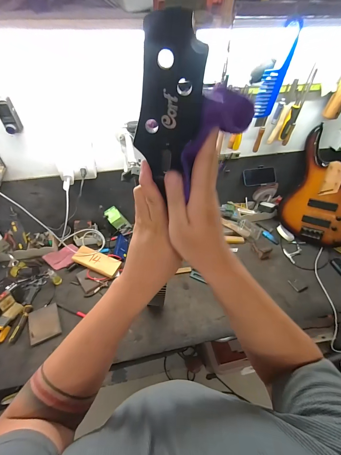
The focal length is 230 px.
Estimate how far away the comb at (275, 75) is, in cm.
58.5
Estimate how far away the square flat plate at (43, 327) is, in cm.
81.8
